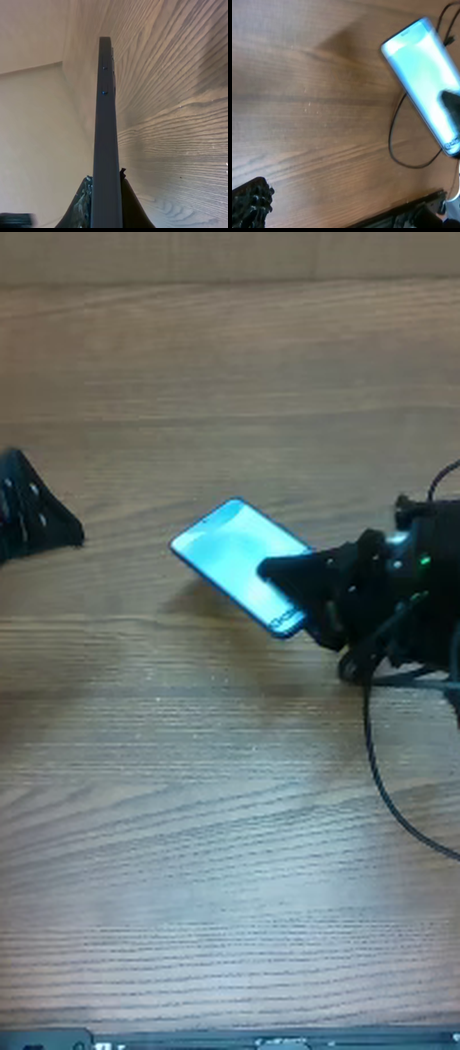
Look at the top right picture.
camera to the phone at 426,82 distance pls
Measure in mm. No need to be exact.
~230 mm
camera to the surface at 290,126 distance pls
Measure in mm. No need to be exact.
~326 mm
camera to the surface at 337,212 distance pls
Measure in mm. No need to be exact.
~439 mm
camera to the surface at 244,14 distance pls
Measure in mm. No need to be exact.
~254 mm
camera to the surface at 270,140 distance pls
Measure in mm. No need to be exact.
~317 mm
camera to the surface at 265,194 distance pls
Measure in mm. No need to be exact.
~96 mm
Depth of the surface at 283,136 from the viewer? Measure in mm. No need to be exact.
~325 mm
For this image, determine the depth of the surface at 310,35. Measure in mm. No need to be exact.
~298 mm
